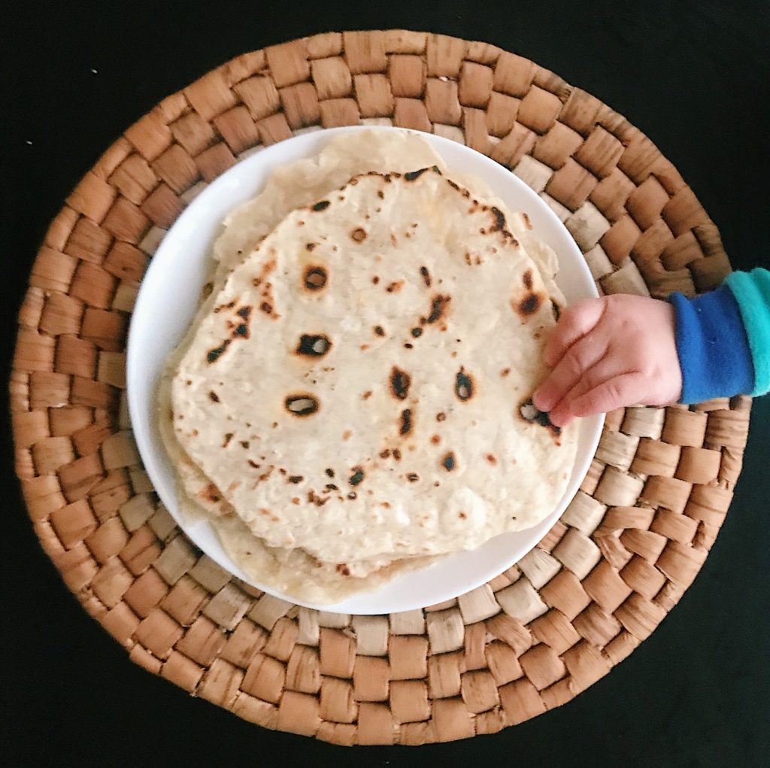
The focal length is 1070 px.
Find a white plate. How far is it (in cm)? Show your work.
Location: (181, 308)
Edge pixels: (169, 234), (543, 535)
Span in pixels = sqrt((543 - 169)^2 + (535 - 234)^2) = 480 px
True span: about 24.5 cm
Depth = focal length * true span / span in pixels = 1070 * 24.5 / 480 = 54.6 cm
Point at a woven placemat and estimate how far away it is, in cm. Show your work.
Location: (447, 640)
Edge pixels: (194, 85), (539, 710)
Span in pixels = sqrt((539 - 194)^2 + (710 - 85)^2) = 714 px
True span: about 38.8 cm
Depth = focal length * true span / span in pixels = 1070 * 38.8 / 714 = 58.1 cm
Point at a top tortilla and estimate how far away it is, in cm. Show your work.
Location: (375, 378)
Edge pixels: (292, 544), (468, 193)
Span in pixels = sqrt((468 - 292)^2 + (544 - 193)^2) = 393 px
True span: about 19.3 cm
Depth = focal length * true span / span in pixels = 1070 * 19.3 / 393 = 52.5 cm
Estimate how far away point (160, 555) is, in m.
0.581
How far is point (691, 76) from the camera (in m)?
0.670
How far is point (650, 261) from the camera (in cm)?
58.1
